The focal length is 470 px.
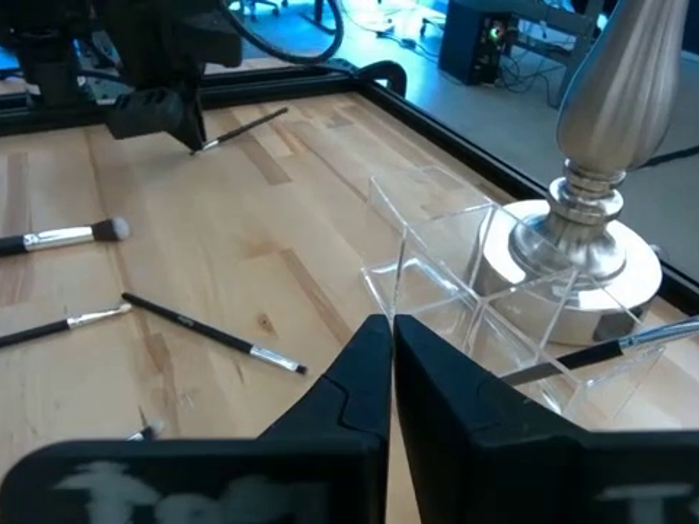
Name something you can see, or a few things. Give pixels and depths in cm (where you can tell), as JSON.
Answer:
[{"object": "clear holder", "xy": [465, 277]}, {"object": "brush", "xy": [246, 127], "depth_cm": 54.6}, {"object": "silvery stem", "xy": [607, 131], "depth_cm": 26.1}]

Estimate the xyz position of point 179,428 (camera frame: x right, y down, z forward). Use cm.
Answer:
(-9.0, 8.9, 25.2)

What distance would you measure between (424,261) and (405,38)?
3846 millimetres

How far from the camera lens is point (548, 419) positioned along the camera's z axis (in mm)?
61

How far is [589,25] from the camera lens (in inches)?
108.53

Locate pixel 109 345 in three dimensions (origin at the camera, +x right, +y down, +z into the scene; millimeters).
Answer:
(-147, 51, 291)

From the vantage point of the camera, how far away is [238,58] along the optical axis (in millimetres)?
405

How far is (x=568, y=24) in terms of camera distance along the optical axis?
2.836 m

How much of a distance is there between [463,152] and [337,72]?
0.262 metres

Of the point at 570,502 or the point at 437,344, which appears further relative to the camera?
the point at 437,344

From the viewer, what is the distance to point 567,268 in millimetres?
309

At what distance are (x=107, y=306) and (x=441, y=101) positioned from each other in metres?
2.907

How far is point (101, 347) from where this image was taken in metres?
0.289

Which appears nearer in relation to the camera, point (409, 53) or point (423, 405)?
point (423, 405)

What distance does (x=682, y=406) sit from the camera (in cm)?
28.0

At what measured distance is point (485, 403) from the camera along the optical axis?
0.065 m

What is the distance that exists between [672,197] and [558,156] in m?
0.553

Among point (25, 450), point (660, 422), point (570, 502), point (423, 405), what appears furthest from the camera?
point (660, 422)
